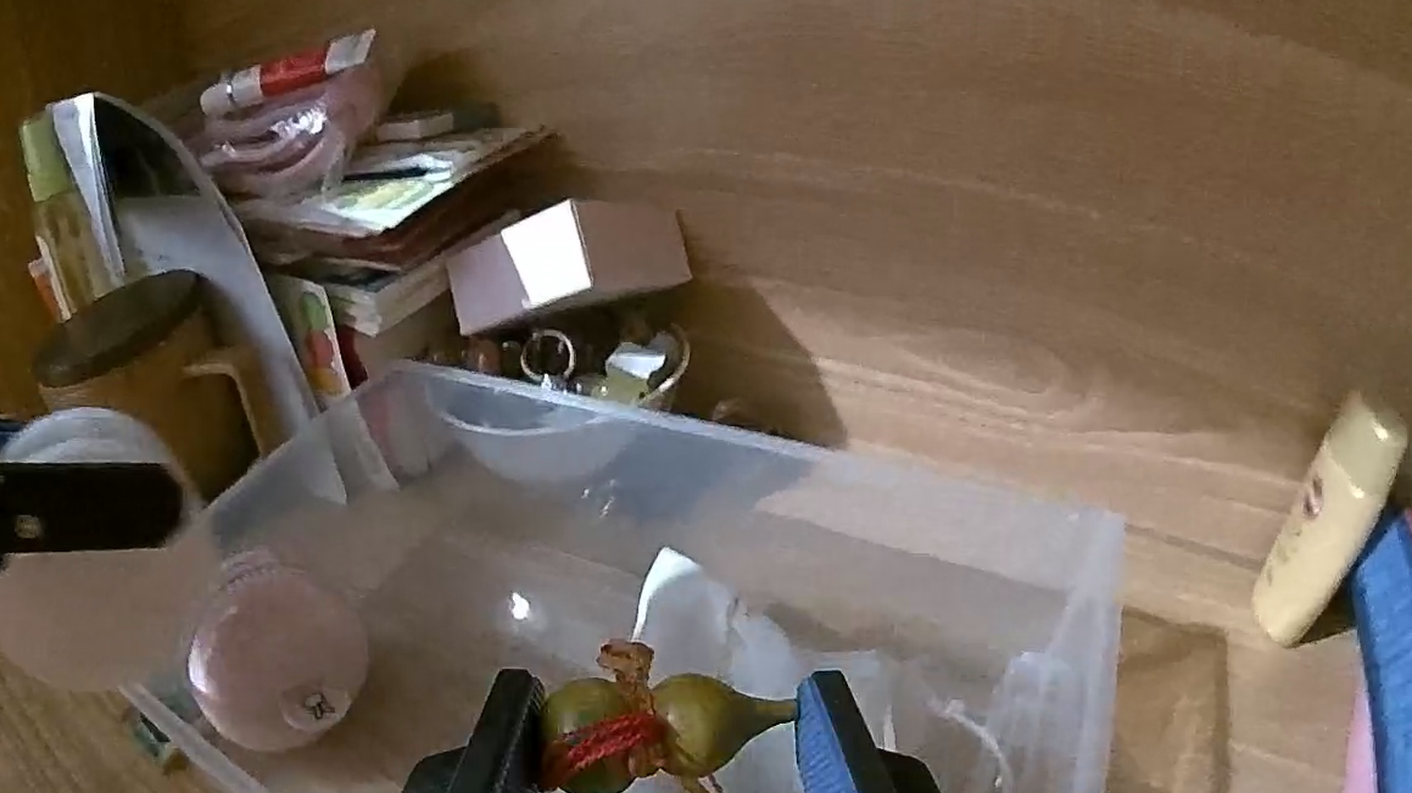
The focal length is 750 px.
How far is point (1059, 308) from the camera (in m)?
0.236
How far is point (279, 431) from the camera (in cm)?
28.5
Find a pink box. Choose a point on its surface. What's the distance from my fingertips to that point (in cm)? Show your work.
Where the fingertips would meet: pixel (672, 714), depth ≈ 12.9 cm
Pink box: pixel (578, 251), depth ≈ 24.2 cm
Ahead = object depth − fingertip depth = 24.2 − 12.9 = 11.3 cm
Right of the fingertips ≈ -3.1 cm
Down from the fingertips ≈ -12.3 cm
Straight-line distance = √(ahead² + right² + down²) = √(11.3² + (-3.1)² + (-12.3)²) = 17.0 cm
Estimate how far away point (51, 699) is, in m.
0.228
